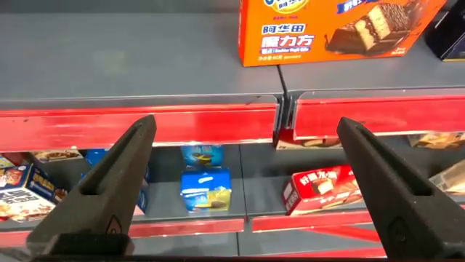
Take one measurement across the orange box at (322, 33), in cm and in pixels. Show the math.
Real span: about 18.3 cm
Edge pixels: (239, 33), (421, 33)
Span in pixels = 421 - 239 = 182 px
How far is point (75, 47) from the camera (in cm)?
25.2
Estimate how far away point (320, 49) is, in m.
0.24
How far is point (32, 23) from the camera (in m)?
0.27
